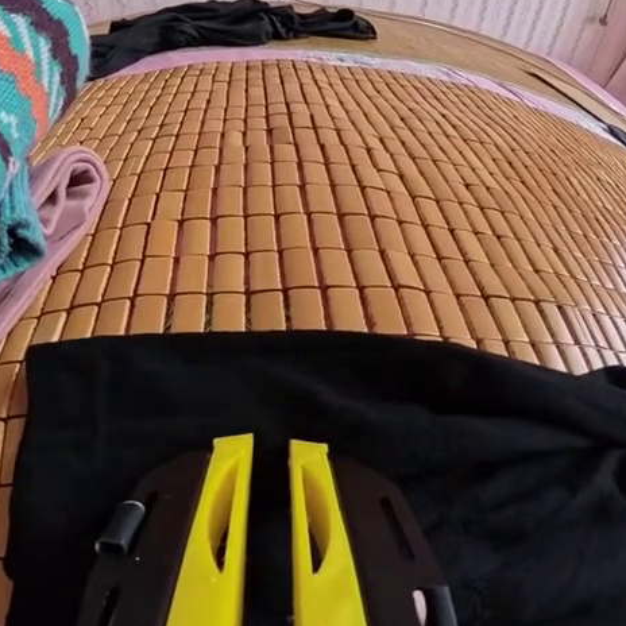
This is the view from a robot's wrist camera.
1. distance camera the black pants at (557, 533)
Answer in a sentence.
The black pants at (557, 533) sit about 17.8 centimetres away.
2. Tell me how far into the scene the bamboo mat at (328, 196) sits, measured from the camera. Tell me briefly.
About 36.0 centimetres from the camera.
3. Estimate the distance from the camera to pixel (38, 267). Answer in a sentence.
Its depth is about 26.5 centimetres.
4. Check whether the distance from the camera to pixel (41, 188) exceeds 37 centimetres.
no
5. From where the camera stands, is pixel (570, 255) or pixel (580, 511) closer? Answer in a sentence.
It looks like pixel (580, 511) is nearer.
6. Out of pixel (115, 331) and pixel (467, 186), which is closer in? Tell me briefly.
Pixel (115, 331).
7. Please estimate how far the black pants at (557, 533) lies from the bamboo mat at (328, 196). Tell me briefly.
Roughly 32.5 centimetres in a straight line.
